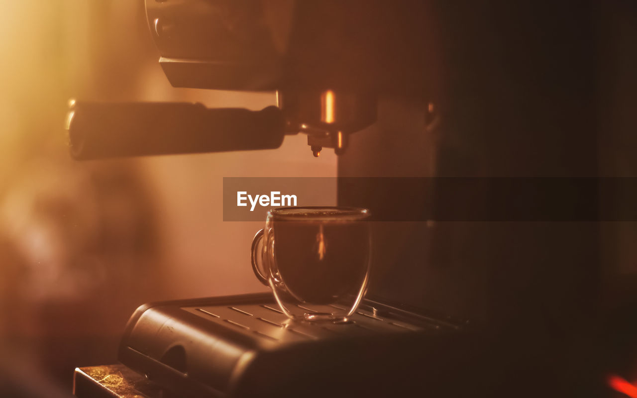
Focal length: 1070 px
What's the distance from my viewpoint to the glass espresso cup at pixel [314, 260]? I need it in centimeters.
63.8

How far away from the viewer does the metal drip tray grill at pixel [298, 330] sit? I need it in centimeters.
61.4

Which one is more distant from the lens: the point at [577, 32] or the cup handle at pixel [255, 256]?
cup handle at pixel [255, 256]

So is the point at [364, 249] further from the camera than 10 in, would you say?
yep

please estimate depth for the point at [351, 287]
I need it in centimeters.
65.3

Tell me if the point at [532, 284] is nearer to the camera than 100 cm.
yep

